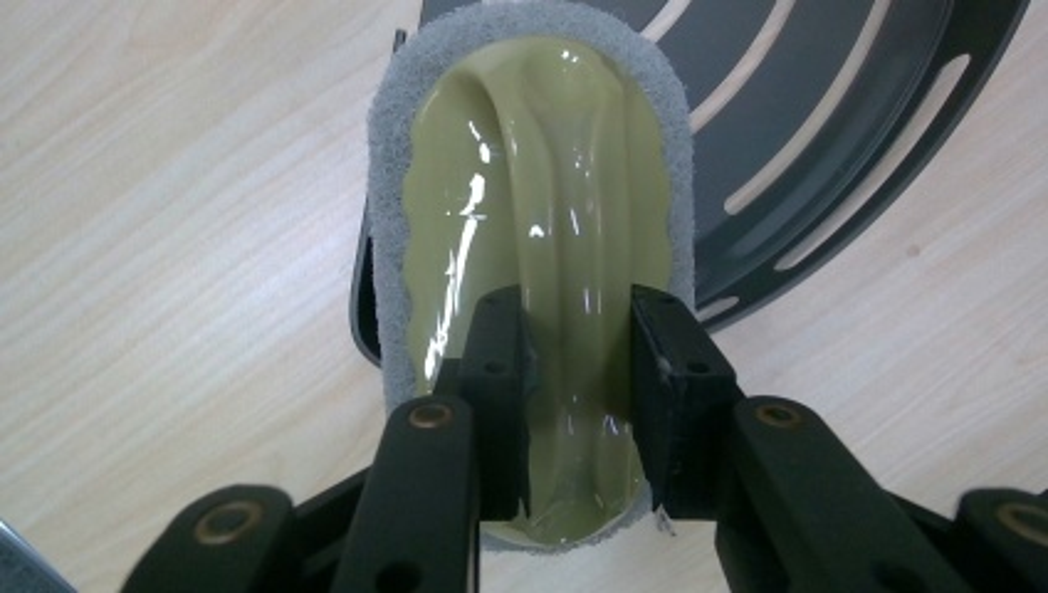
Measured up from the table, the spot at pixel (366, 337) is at 0.032 m.
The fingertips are 0.126 m off the table.
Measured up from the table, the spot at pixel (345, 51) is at 0.000 m.
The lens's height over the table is 0.236 m.
